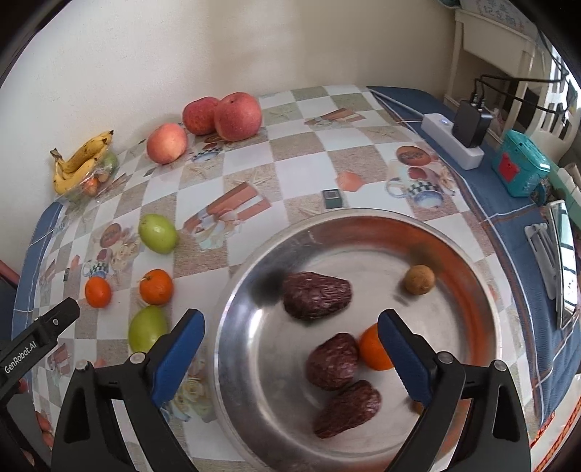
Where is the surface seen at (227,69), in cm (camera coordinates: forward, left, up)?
(32.3, 12.2, 35.8)

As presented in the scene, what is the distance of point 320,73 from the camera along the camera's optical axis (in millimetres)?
360

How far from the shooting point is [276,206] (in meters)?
0.23

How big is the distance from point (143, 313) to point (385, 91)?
1.857 ft

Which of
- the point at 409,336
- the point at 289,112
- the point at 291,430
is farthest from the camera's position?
the point at 289,112

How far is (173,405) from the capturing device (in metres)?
0.15

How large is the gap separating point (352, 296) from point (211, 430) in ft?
0.55

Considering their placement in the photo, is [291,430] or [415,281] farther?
[415,281]

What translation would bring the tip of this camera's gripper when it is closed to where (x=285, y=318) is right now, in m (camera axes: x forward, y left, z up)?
(0.050, 0.004, -0.021)

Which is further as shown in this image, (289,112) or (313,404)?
(289,112)

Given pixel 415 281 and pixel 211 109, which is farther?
pixel 211 109

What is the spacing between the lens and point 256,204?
0.780ft

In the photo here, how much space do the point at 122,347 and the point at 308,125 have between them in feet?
1.30

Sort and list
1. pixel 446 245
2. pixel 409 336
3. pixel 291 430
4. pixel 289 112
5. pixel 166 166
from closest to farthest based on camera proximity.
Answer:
pixel 409 336, pixel 291 430, pixel 446 245, pixel 166 166, pixel 289 112

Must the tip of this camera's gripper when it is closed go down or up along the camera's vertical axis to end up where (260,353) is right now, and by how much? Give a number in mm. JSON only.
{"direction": "down", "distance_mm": 48}

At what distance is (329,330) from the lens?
0.17 metres

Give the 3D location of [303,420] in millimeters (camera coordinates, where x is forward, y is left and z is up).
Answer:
(136, -11, -133)

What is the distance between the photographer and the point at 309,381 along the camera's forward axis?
0.455 ft

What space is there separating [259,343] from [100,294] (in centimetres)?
20.1

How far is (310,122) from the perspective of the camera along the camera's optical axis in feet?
1.05

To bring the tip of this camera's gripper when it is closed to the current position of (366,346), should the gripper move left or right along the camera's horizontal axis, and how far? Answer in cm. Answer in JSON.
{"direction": "right", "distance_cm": 5.3}

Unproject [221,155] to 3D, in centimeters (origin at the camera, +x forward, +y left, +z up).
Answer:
(29.5, 9.9, 13.8)

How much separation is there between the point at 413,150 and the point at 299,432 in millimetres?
338

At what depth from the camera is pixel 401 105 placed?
0.32 metres

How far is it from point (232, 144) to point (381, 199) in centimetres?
23.4

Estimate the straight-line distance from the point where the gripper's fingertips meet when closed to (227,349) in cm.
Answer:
6.4

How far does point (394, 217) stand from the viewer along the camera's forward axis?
177 millimetres
